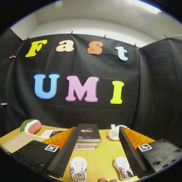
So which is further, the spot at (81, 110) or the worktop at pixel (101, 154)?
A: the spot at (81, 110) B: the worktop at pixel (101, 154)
A
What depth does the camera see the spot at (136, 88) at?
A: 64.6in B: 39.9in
B
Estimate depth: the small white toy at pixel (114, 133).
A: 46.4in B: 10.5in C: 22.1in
C
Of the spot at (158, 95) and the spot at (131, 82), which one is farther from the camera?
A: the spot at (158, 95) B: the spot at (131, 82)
B
